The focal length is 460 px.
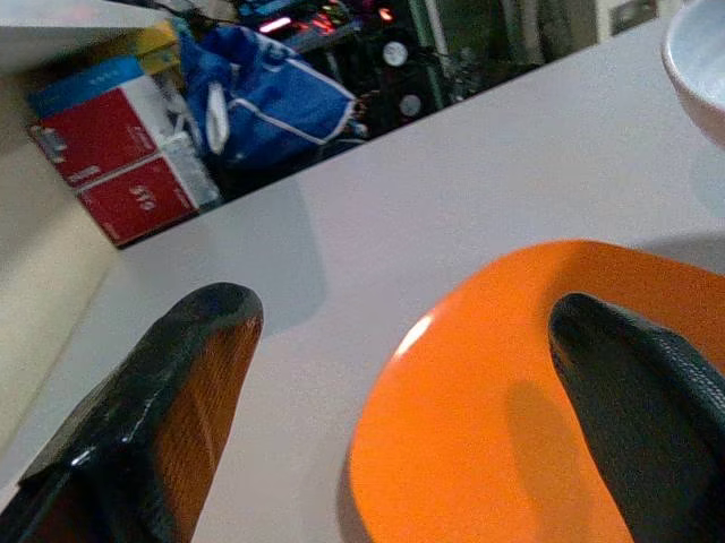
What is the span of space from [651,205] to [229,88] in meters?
0.697

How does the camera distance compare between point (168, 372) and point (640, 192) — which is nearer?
point (168, 372)

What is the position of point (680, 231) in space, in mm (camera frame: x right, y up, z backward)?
(206, 25, -304)

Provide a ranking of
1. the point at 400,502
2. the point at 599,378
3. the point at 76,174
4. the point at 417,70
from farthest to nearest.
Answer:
the point at 417,70
the point at 76,174
the point at 400,502
the point at 599,378

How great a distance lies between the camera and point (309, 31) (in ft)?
3.890

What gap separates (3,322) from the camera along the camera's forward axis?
48.9 cm

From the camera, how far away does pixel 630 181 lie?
0.374 m

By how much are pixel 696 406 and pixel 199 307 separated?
77 millimetres

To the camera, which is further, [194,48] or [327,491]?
[194,48]

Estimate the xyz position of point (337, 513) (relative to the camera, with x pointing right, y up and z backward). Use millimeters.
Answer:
(-15, -120, -226)

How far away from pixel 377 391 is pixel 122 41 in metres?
0.828

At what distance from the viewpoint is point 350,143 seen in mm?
859

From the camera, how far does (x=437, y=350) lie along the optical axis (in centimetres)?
27.7

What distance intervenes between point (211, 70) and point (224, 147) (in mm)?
128

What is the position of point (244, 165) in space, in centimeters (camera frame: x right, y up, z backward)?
(-22.1, 18.6, -82.4)

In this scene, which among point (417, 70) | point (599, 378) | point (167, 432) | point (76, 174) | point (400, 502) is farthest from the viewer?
point (417, 70)

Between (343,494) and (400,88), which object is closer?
(343,494)

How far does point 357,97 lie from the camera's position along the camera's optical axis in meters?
1.046

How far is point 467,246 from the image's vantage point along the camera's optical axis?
0.381 metres

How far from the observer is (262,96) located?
2.616ft

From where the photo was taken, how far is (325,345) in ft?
1.119

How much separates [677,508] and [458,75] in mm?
953

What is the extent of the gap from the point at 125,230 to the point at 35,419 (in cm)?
42.7
